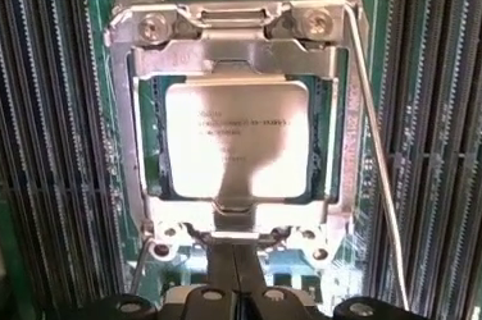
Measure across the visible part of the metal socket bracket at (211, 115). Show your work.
Real size ≈ 7.7 cm
Opposite edges: (117, 120), (361, 109)
Size in pixels = √((361 − 117)² + (120 − 109)²) = 244 px
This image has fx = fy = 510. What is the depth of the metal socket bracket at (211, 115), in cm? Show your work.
Depth = focal length × real size / size in pixels = 510 × 7.7 / 244 = 16.1 cm
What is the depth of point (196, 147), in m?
0.158
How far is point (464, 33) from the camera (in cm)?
13.9
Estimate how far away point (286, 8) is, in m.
0.142
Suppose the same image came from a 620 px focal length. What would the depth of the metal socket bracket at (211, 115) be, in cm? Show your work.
Depth = focal length × real size / size in pixels = 620 × 7.7 / 244 = 19.6 cm
